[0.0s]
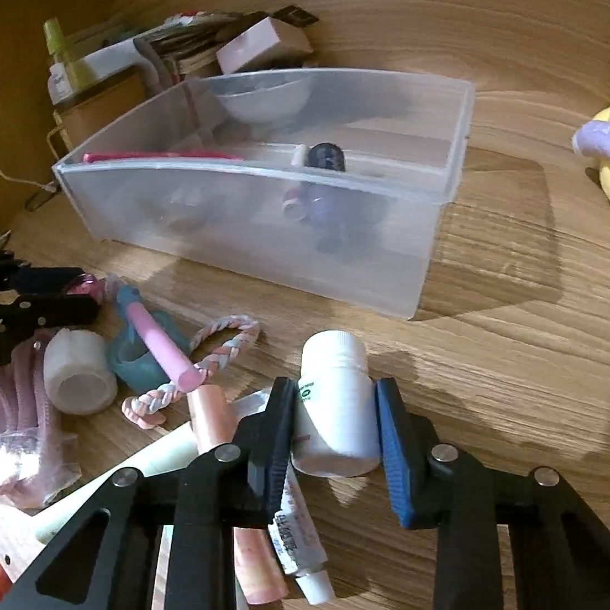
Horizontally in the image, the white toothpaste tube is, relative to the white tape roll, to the right.
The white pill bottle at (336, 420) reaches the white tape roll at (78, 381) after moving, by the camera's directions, 0.115 meters to the left, 0.001 meters up and 0.020 meters forward.
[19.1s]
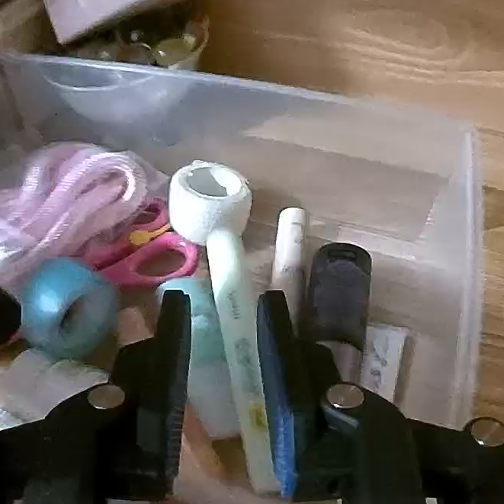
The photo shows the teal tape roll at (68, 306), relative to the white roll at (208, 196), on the left.
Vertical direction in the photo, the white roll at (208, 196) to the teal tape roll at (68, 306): down.
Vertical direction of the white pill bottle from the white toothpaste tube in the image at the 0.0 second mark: up
